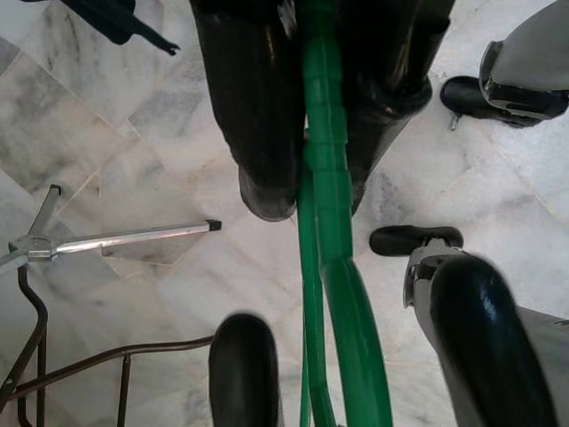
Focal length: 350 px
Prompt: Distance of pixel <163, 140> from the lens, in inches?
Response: 32.7 inches.

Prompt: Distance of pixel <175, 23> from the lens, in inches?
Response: 30.2 inches.

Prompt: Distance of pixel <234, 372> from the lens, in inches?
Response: 3.0 inches.

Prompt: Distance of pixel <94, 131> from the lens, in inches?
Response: 34.1 inches.

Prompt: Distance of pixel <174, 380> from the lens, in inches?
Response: 38.6 inches.

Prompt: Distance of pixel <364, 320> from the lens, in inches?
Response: 2.4 inches.

